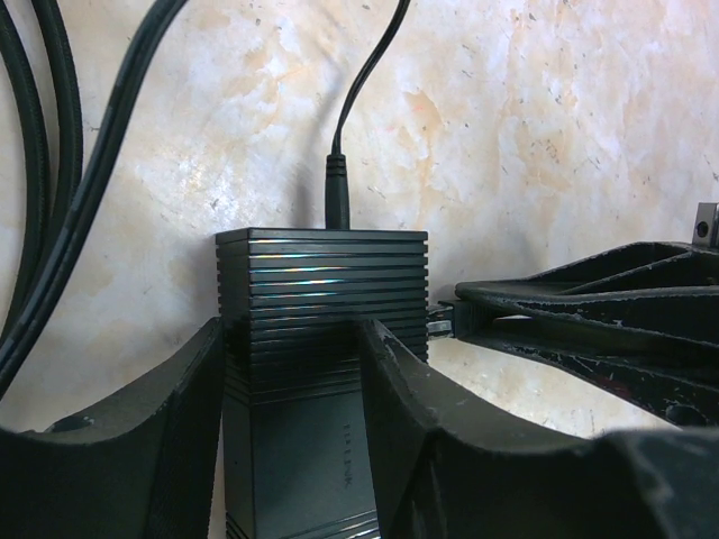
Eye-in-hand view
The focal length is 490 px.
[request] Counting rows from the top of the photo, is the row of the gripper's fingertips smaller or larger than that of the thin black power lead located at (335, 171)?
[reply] larger
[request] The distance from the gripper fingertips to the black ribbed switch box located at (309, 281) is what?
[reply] 1.8cm
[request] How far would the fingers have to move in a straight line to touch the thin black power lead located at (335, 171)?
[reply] 5.7cm
